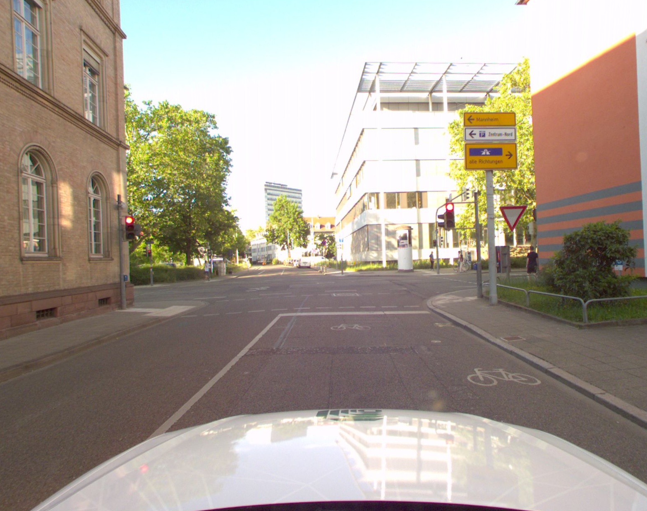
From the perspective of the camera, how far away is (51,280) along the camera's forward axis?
10.9 metres

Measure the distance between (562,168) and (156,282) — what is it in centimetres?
3065

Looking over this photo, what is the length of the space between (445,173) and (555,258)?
32026mm

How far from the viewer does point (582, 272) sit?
27.4 feet

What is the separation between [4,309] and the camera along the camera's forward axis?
9045 millimetres

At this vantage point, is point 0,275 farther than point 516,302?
No

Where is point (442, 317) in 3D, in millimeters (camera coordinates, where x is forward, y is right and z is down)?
(10362, 3144, 1609)

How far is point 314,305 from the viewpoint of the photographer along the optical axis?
43.0ft

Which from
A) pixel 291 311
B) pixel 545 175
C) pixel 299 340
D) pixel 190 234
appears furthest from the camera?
pixel 190 234

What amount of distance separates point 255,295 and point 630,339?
14.4 meters

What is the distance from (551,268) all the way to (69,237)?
1297 cm

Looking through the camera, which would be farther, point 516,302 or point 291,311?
point 291,311

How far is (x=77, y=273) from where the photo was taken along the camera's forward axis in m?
12.1

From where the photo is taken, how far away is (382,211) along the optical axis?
43.0 m

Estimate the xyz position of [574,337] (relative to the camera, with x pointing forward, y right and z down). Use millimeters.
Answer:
(6604, 4291, 1389)

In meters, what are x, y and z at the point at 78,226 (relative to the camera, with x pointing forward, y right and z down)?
(12.27, -7.19, -0.85)

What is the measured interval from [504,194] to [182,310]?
35762 mm

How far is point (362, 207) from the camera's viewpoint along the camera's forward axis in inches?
2039

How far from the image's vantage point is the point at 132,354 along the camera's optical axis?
7617mm

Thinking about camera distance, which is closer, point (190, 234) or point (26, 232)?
point (26, 232)

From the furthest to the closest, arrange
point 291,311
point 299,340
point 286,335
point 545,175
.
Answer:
point 545,175 > point 291,311 > point 286,335 > point 299,340

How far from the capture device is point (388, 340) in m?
7.59

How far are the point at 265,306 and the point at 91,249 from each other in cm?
582
